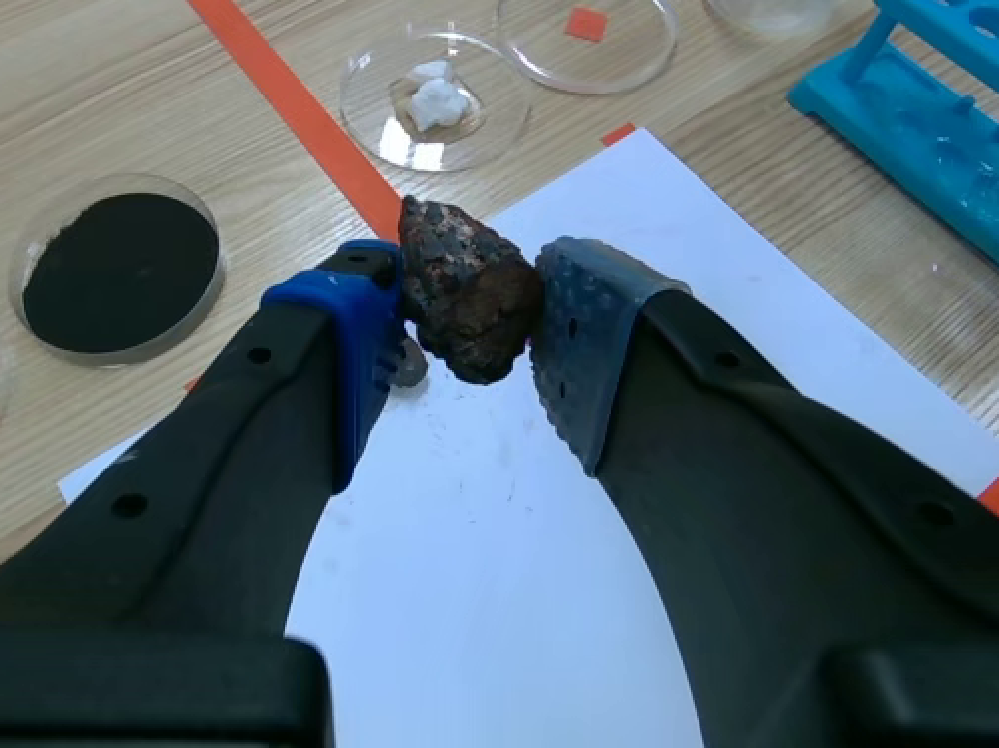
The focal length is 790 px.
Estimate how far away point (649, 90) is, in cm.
38.4
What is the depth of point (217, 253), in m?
0.331
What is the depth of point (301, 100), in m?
0.381
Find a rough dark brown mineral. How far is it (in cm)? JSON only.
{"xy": [466, 289], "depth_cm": 13.5}
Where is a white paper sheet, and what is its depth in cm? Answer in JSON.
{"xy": [556, 571], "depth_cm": 27.0}
